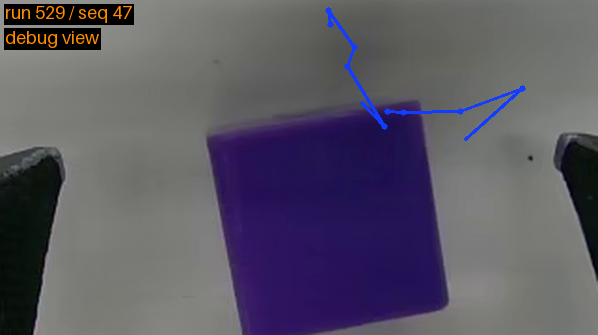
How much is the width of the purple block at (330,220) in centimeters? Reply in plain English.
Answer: 2.9cm wide.
